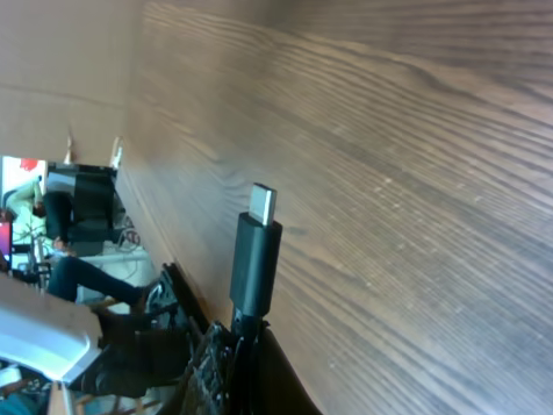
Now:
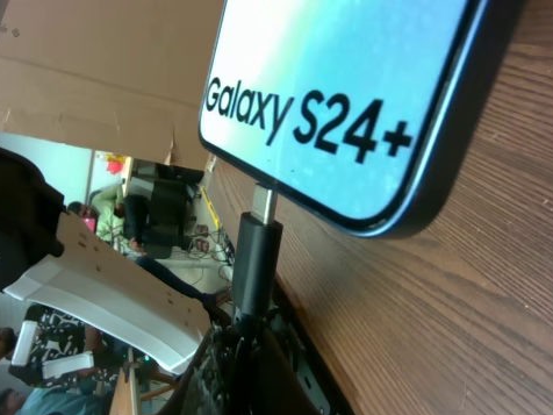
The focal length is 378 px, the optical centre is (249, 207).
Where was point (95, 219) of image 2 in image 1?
[11, 222]
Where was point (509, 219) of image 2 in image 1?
[353, 206]
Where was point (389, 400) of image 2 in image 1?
hidden
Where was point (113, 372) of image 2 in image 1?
[46, 381]
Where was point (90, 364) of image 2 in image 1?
[16, 378]
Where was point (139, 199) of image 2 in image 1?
[61, 195]
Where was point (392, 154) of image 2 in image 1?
moved
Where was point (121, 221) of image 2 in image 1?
[42, 221]
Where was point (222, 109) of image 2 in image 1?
moved
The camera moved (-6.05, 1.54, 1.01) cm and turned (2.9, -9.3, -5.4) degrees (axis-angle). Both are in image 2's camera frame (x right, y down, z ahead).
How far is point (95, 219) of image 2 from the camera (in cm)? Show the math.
Match in image 1: (11, 222)
Lens distortion: small
Without the rotation = (11, 222) rotated by (-2.9, 9.3, 5.4) degrees = (88, 221)
Disparity in x = 88 - 95 = -7 px, too small to triangulate
Estimated depth: about 293.8 cm
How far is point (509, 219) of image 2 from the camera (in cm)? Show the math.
Match in image 1: (353, 206)
Lens distortion: small
Without the rotation = (353, 206) rotated by (-2.9, 9.3, 5.4) degrees = (422, 239)
Disparity in x = 422 - 509 = -87 px
Pixels from centre = 422 - 249 = 173 px
Depth = (focal length * move right - pixels from centre * move ahead) / disparity = (378 * (-6.05) - 173 * 1.01) / (-87) = (-2286.9 - 174.73) / (-87) = -2461.63 / (-87) = 28.3 cm
